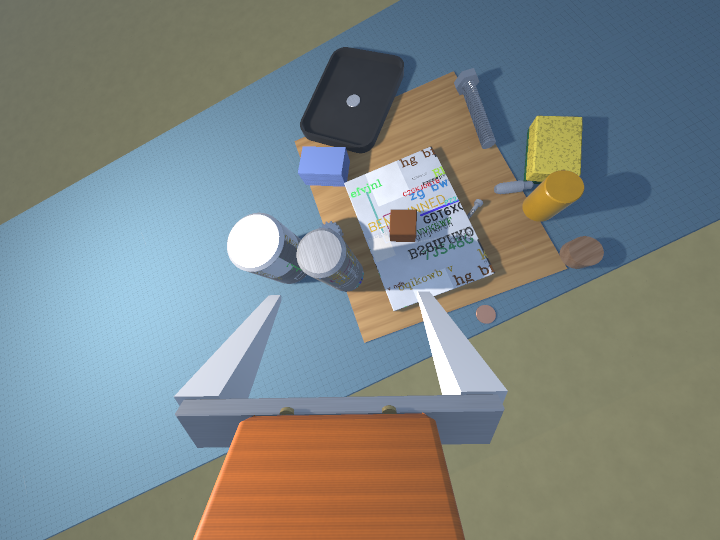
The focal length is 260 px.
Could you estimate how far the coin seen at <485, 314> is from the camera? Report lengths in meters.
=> 0.351 meters.
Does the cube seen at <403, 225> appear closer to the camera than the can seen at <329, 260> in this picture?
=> No.
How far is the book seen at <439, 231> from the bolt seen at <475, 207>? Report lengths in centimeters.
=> 6.3 centimeters.
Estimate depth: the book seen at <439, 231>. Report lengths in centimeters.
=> 36.9 centimeters.
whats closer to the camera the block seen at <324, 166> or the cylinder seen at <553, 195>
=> The cylinder.
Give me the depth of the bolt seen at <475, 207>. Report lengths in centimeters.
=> 37.2 centimeters.
